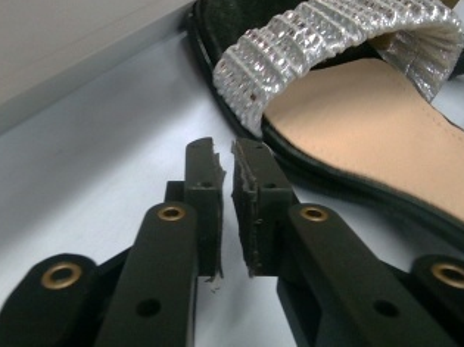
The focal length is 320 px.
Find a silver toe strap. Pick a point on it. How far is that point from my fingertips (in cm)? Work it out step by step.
Where the fingertips would meet: pixel (231, 176), depth ≈ 11.2 cm
Silver toe strap: pixel (335, 44), depth ≈ 10.8 cm
Forward = object depth - fingertip depth = 10.8 - 11.2 = -0.4 cm
Right of the fingertips ≈ 3.5 cm
Down from the fingertips ≈ -4.5 cm
Straight-line distance = sqrt(forward^2 + right^2 + down^2) = sqrt((-0.4)^2 + 3.5^2 + (-4.5)^2) = 5.7 cm
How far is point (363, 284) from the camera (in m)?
0.05
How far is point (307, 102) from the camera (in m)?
0.13
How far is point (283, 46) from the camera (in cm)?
11.1
